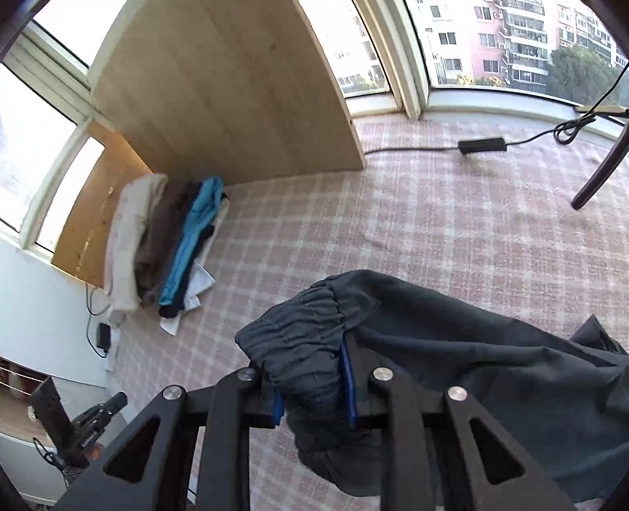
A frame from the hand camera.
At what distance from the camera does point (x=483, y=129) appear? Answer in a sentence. Point (x=483, y=129) appears at a camera distance of 27.7 cm.
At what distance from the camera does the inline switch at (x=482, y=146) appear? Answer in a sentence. The inline switch at (x=482, y=146) appears at a camera distance of 24.6 cm.
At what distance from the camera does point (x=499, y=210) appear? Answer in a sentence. Point (x=499, y=210) appears at a camera distance of 23.1 cm.
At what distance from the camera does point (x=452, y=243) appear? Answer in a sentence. Point (x=452, y=243) appears at a camera distance of 24.6 cm.
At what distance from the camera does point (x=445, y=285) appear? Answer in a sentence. Point (x=445, y=285) appears at a camera distance of 23.3 cm.
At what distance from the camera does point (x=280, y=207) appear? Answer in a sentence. Point (x=280, y=207) appears at a camera distance of 38.9 cm.
